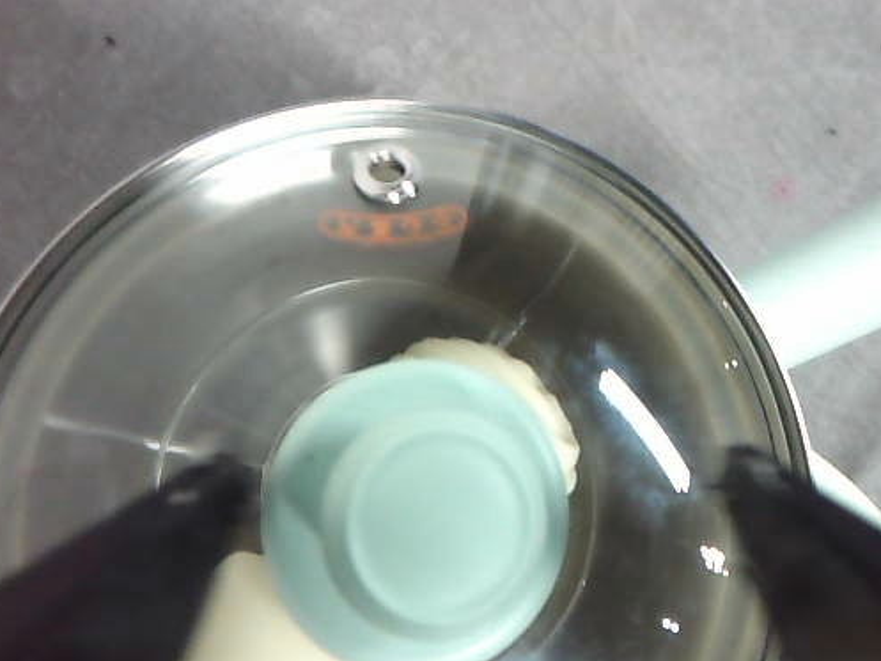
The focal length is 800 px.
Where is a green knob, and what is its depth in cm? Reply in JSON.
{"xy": [426, 513], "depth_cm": 10.5}
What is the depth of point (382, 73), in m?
0.32
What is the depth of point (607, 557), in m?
0.18
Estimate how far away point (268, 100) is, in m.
0.30
